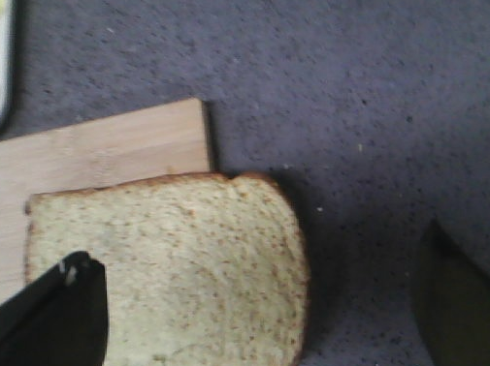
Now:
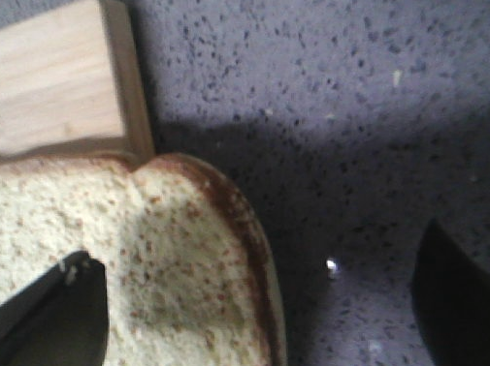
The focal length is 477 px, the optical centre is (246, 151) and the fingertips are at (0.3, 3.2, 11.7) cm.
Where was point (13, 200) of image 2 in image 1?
[144, 202]
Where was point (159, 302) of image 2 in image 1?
[243, 252]
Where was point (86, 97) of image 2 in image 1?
[185, 151]
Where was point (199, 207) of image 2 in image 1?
[270, 197]
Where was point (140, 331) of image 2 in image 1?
[229, 272]
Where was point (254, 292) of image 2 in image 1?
[302, 239]
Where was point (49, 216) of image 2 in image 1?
[171, 209]
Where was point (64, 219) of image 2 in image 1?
[181, 210]
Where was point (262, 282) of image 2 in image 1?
[305, 235]
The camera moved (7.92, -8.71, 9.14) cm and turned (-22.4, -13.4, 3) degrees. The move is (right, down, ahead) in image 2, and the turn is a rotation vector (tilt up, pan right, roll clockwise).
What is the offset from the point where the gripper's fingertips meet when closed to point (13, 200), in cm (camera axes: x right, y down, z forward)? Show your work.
Same point in image 1: (144, 202)
Lens distortion: small
With the camera's turn undone = (144, 202) rotated by (22.4, 13.4, -3) degrees = (255, 14)
Shift in x = 255 - 13 = 242 px
Pixels from centre = 255 - 246 = 9 px
Depth = (focal length · move right - pixels from centre · move ahead) / shift = (477 · 7.92 - 9 · 9.14) / 242 = (3777.84 - 82.26) / 242 = 3695.58 / 242 = 15.3 cm
Right of the camera = (x - centre x) · depth / focal length = (13 - 246) · 15.3 / 477 = -7.5 cm
Down from the camera = (y - centre y) · depth / focal length = (200 - 151) · 15.3 / 477 = 1.6 cm
From the fingertips = (right, down, depth) - fingertips = (-7.5, 1.6, 15.3) - (0.3, 3.2, 11.7) = (-7.8, -1.6, 3.6) cm
Would the fingertips close on that exact spot? no
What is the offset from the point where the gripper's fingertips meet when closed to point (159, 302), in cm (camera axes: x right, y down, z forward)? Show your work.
Same point in image 1: (243, 252)
Lens distortion: small
With the camera's turn undone = (243, 252) rotated by (22.4, 13.4, -3) degrees = (358, 59)
Shift in y = 59 - 302 = -243 px
Pixels from centre = 59 - 151 = -92 px
Depth = (focal length · move down - pixels from centre · move ahead) / shift = (477 · (-8.71) - (-92) · 9.14) / (-243) = (-4154.67 - (-840.88)) / (-243) = -3313.79 / (-243) = 13.6 cm
Right of the camera = (x - centre x) · depth / focal length = (159 - 246) · 13.6 / 477 = -2.5 cm
Down from the camera = (y - centre y) · depth / focal length = (302 - 151) · 13.6 / 477 = 4.3 cm
From the fingertips = (right, down, depth) - fingertips = (-2.5, 4.3, 13.6) - (0.3, 3.2, 11.7) = (-2.8, 1.1, 1.9) cm
Would the fingertips close on that exact spot? maybe
